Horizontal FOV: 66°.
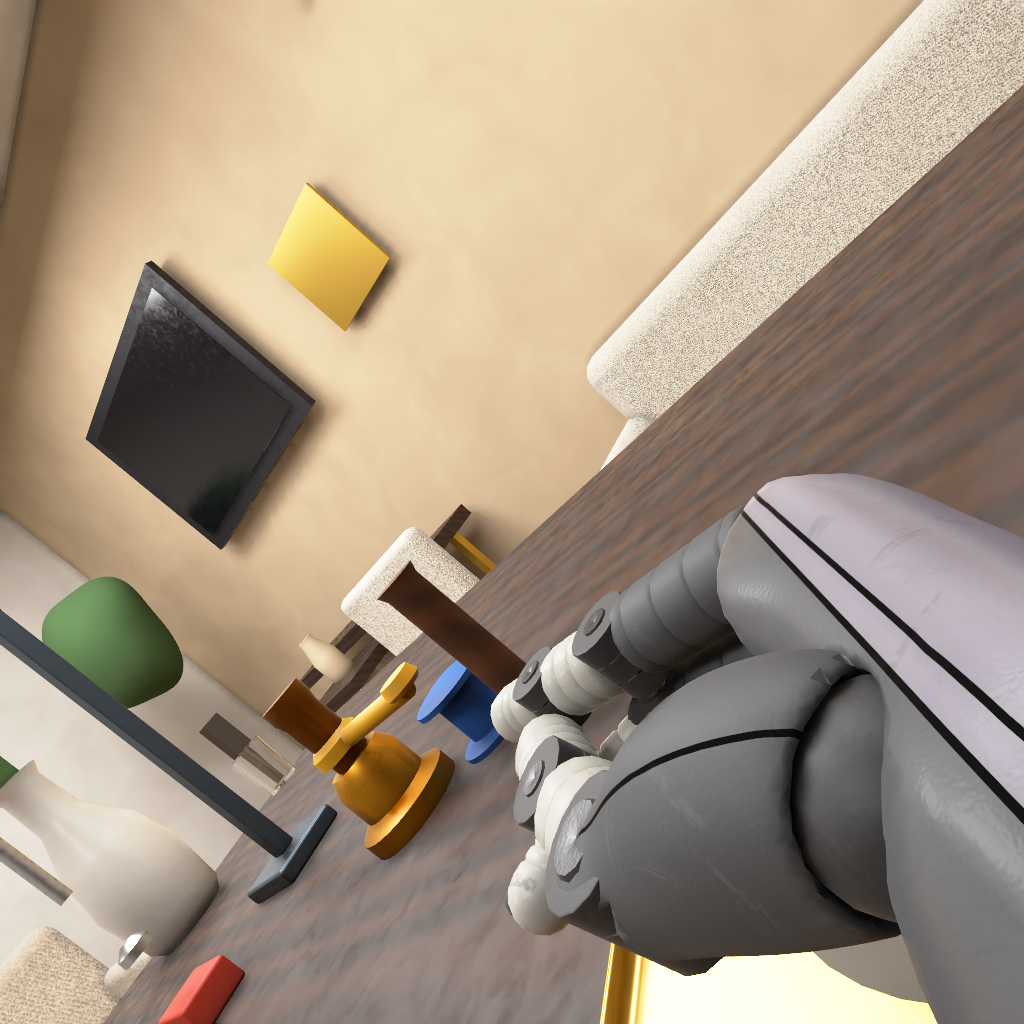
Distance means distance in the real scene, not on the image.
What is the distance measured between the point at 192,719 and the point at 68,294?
263.5cm

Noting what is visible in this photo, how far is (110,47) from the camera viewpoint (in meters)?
2.933

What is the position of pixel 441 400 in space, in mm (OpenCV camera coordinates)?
(-291, -461, 3257)

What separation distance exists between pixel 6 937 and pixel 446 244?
393.6 centimetres

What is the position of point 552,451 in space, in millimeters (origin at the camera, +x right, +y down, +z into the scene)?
(164, -245, 3192)

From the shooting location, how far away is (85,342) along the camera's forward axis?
12.653ft

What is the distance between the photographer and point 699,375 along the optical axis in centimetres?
264.6

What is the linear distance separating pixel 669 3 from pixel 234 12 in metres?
1.493

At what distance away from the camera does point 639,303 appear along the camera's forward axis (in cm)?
272.2

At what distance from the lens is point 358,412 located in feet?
11.344

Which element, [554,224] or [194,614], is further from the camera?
[194,614]

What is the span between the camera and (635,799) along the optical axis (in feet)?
0.289

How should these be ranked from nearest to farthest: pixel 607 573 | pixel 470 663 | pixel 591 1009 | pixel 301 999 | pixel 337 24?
pixel 591 1009 → pixel 470 663 → pixel 301 999 → pixel 607 573 → pixel 337 24

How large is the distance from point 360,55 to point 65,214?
1698 mm

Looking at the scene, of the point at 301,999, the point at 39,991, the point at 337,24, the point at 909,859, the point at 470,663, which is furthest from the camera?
the point at 39,991

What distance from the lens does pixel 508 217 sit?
2.726 meters

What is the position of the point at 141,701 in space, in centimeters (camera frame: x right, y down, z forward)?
(-184.1, 94.1, 391.3)

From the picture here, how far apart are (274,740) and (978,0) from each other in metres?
5.034

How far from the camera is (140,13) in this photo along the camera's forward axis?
9.237 ft

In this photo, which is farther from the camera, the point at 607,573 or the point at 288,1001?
the point at 607,573

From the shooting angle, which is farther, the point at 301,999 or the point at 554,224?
the point at 554,224

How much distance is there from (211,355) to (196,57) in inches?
45.24

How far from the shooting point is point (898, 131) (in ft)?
6.803
